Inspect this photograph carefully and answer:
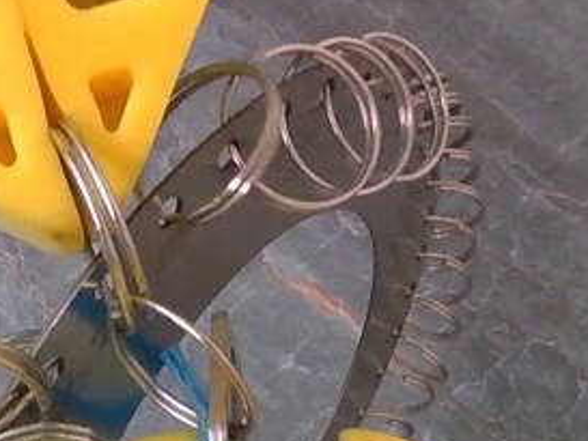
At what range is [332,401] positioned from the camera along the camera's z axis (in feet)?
0.906

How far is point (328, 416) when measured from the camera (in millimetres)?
274

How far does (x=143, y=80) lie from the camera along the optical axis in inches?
3.49

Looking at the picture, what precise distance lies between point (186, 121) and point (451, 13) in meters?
0.125

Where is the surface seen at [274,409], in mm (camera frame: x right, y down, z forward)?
(-6, 60, 275)

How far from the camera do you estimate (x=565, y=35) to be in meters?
0.353

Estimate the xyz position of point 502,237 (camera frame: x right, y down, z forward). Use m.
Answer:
(0.075, 0.006, 0.304)

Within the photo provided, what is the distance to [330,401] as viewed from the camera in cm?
27.6

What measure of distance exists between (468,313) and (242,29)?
15.7 cm

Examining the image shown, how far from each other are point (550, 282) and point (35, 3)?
0.245 meters

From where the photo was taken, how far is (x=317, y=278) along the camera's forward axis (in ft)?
0.979

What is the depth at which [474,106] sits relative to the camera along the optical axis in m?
0.335

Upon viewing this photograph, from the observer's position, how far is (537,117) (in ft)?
1.086

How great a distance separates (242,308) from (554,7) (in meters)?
0.192
